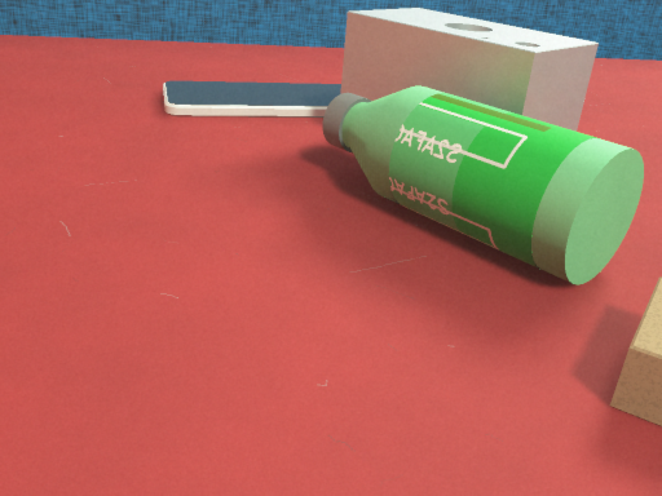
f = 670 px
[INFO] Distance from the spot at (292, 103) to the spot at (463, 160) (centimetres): 22
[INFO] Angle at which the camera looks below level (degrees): 27
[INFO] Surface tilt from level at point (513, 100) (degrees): 90
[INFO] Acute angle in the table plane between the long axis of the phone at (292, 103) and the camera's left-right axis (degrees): 14
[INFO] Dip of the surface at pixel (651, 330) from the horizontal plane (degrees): 0
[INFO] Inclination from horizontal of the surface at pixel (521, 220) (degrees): 87
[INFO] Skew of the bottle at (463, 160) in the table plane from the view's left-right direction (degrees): 48
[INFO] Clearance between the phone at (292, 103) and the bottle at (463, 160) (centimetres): 10
